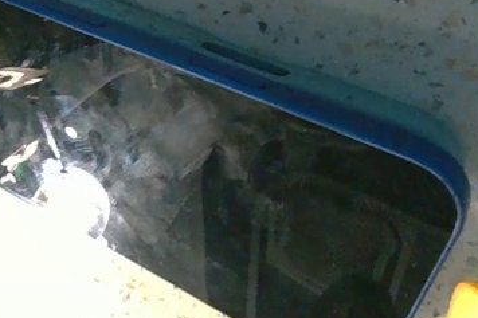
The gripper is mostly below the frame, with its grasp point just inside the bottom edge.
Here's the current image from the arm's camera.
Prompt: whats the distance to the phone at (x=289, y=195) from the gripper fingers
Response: 3.4 centimeters

